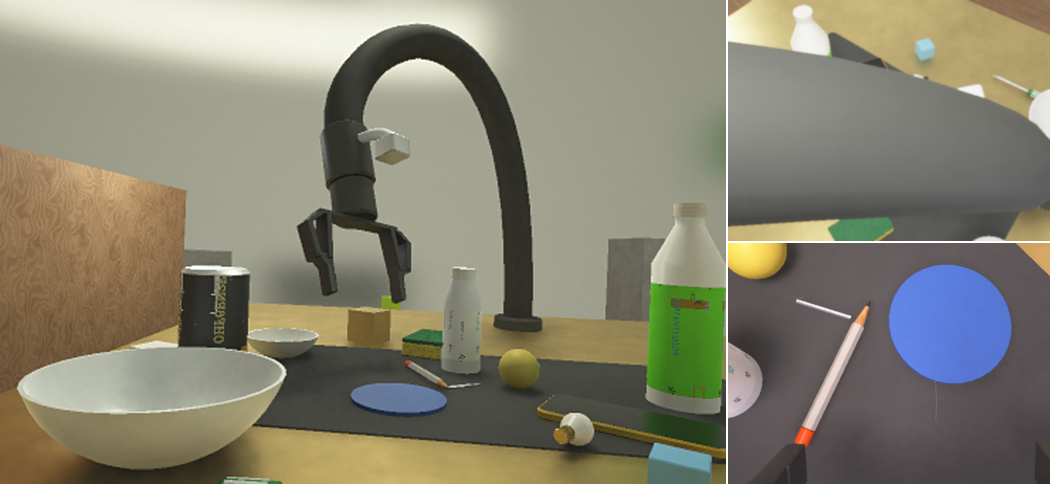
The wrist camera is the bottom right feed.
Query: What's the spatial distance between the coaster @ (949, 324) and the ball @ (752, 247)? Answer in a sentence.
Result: Taking depth into account, the coaster @ (949, 324) and the ball @ (752, 247) are 144 millimetres apart.
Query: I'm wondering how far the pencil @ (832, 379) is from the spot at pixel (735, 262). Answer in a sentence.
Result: The spot at pixel (735, 262) and the pencil @ (832, 379) are 98 millimetres apart.
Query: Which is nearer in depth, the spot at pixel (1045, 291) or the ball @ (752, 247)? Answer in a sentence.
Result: From the camera's viewpoint, the closer of the spot at pixel (1045, 291) and the ball @ (752, 247) is the ball @ (752, 247).
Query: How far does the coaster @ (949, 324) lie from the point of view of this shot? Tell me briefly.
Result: The coaster @ (949, 324) sits 257 millimetres from the camera.
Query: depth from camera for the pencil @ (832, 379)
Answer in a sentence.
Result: The pencil @ (832, 379) has a depth from the camera of 242 millimetres.
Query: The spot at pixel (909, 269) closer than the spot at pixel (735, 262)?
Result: no
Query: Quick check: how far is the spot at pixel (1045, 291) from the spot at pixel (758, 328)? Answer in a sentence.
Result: The spot at pixel (1045, 291) and the spot at pixel (758, 328) sit about 222 millimetres from each other.
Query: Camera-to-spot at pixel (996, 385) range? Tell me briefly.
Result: The depth of the spot at pixel (996, 385) is 254 millimetres.
